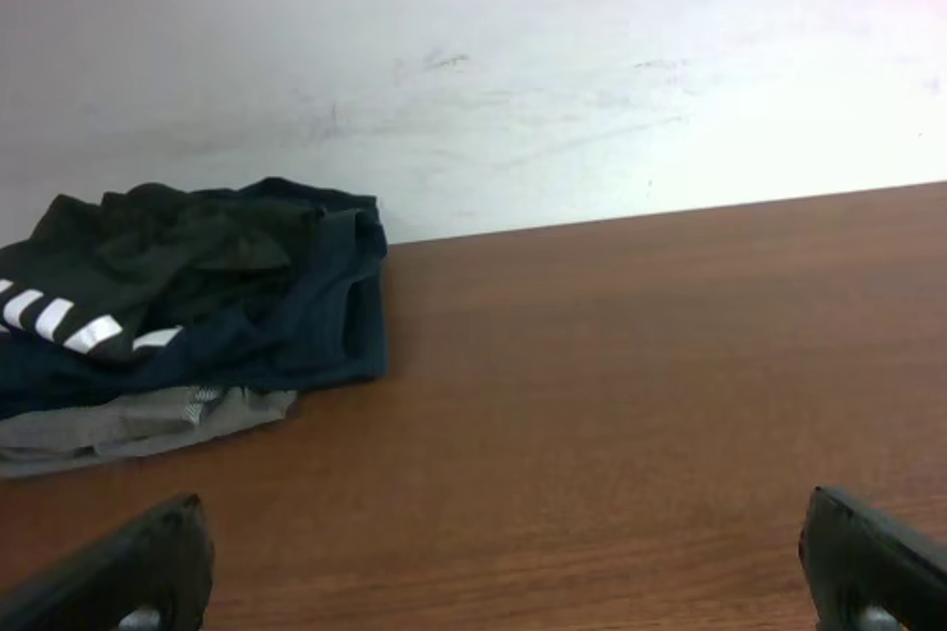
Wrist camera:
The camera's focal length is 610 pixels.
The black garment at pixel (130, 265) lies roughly 407 mm from the fingertips.
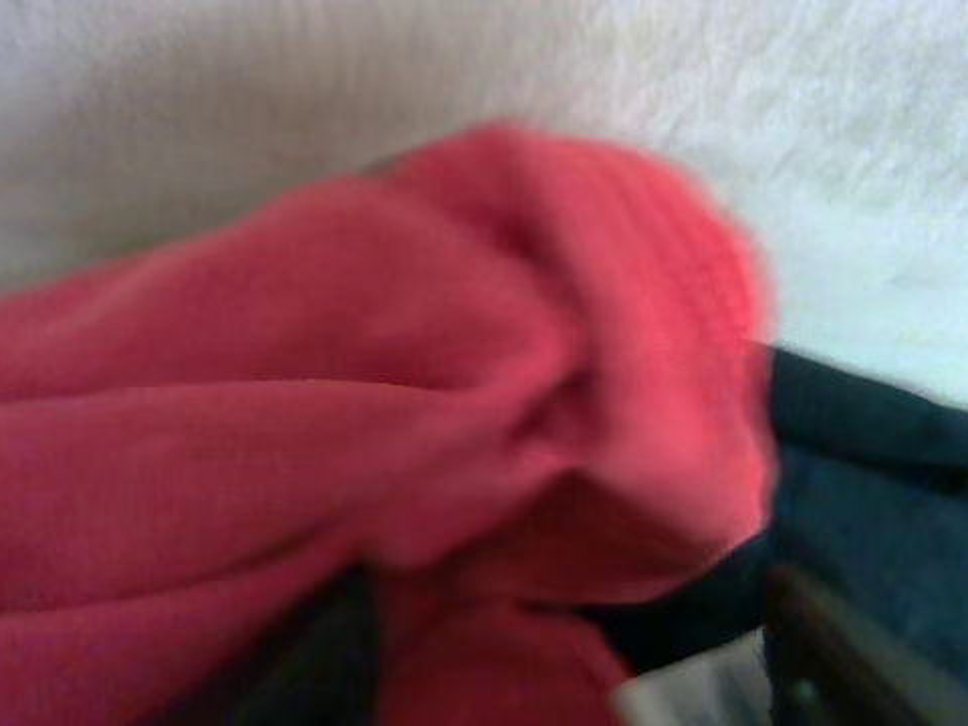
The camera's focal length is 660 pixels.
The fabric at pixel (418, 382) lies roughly 40 mm from the fingertips.
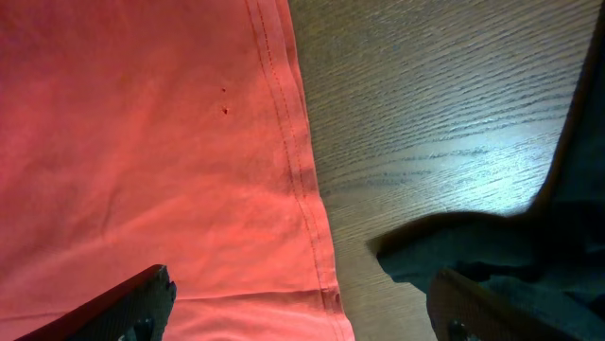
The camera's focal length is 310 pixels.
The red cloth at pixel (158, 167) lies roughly 140 mm from the fingertips.
